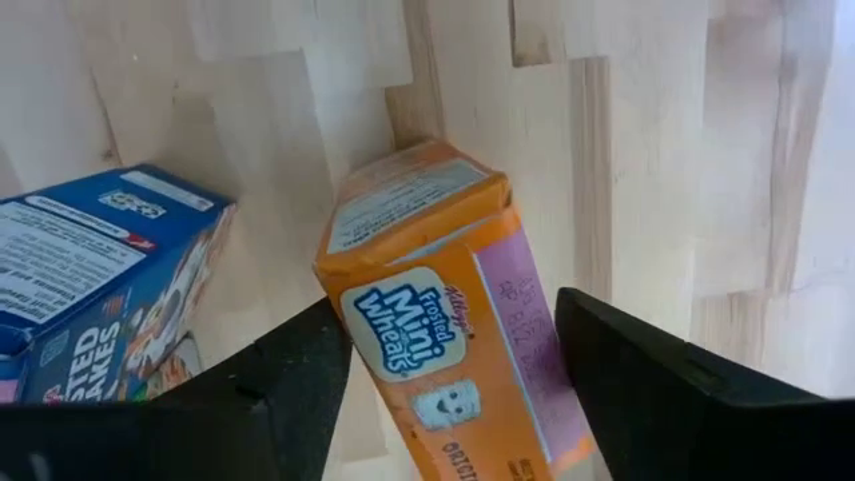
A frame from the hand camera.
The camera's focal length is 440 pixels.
> Using the camera's axis convention (x right, y down, z forward), give the vector in cm that goes from the gripper's fingertips to the printed logo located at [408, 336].
(-1.4, 0.1, -2.3)
